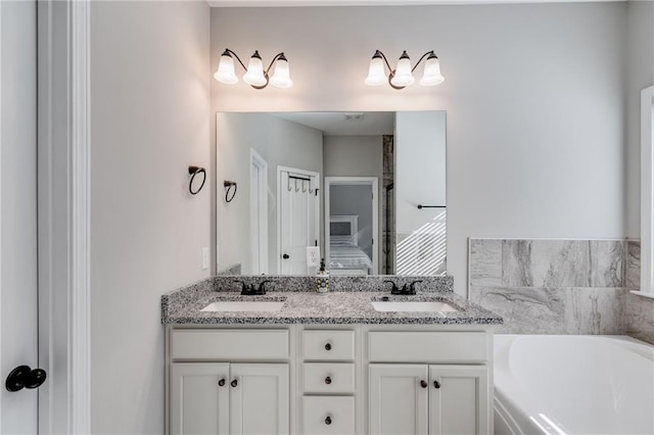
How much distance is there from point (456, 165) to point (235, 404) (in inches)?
73.1

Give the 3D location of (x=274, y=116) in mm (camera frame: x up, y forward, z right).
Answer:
(667, 2207, -349)

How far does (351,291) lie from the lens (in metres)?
2.15

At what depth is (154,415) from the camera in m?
1.53

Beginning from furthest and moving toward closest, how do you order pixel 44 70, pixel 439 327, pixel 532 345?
pixel 532 345 → pixel 439 327 → pixel 44 70

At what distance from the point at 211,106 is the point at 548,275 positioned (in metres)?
2.43

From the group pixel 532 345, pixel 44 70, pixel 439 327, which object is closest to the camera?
pixel 44 70

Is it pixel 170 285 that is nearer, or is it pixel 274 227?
pixel 170 285

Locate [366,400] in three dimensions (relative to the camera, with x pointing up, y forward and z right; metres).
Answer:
(-0.88, 1.59, 0.19)

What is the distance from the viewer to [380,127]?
218 centimetres

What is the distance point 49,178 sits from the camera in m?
1.01

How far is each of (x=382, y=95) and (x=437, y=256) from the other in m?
1.11

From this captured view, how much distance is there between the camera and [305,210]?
7.24ft

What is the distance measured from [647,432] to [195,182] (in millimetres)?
2736

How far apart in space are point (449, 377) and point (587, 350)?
1027 mm

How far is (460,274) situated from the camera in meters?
2.16

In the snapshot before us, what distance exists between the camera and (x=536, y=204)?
2.13 meters

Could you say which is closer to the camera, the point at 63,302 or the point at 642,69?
the point at 63,302

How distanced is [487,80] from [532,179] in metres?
0.70

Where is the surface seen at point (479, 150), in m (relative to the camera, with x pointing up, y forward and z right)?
(0.43, 2.14, 0.98)

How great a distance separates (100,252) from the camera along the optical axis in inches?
46.0

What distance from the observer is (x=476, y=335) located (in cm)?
160
